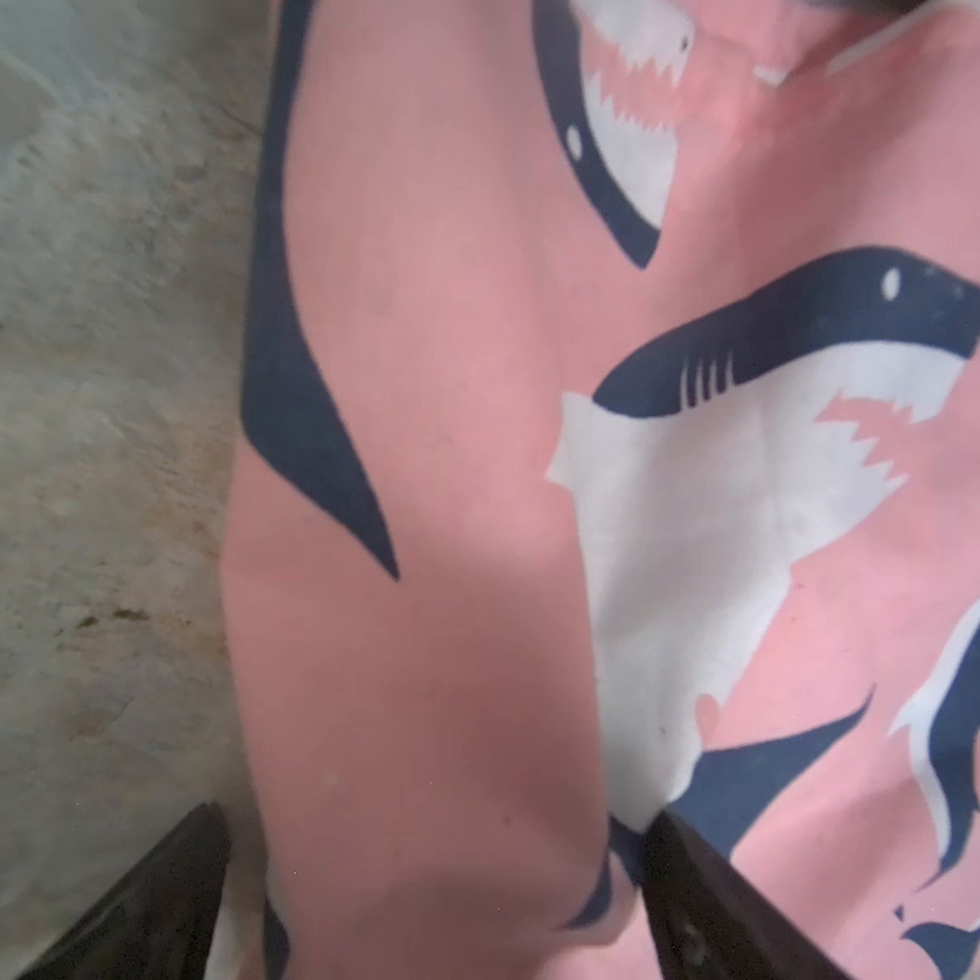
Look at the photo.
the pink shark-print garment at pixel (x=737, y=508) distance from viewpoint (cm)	9.0
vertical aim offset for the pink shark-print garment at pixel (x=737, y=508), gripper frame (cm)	up: 4.9
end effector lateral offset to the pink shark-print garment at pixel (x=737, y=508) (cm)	right: 5.0
